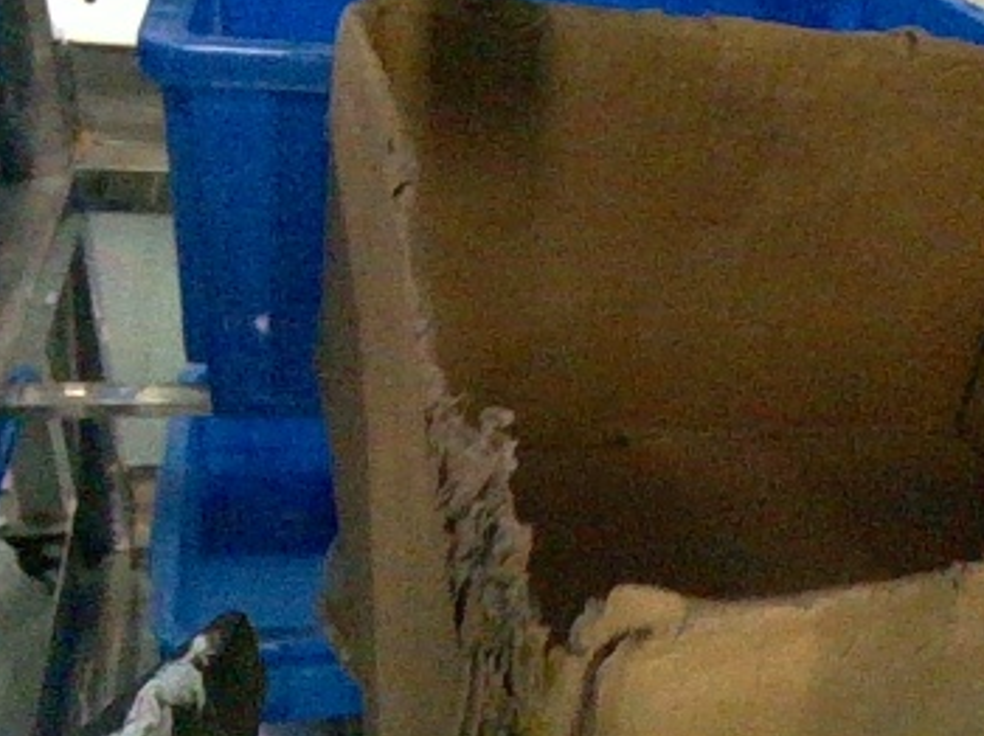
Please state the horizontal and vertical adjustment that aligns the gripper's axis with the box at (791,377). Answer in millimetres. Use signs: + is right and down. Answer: +61, +199
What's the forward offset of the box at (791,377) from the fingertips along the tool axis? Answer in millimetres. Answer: 389
